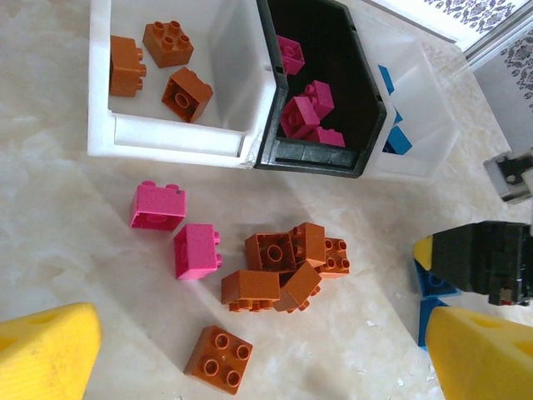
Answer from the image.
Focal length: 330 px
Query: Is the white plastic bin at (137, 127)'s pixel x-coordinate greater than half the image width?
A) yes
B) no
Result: B
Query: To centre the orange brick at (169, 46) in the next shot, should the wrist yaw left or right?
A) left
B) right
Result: A
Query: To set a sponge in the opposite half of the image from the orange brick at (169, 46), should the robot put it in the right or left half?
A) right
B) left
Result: A
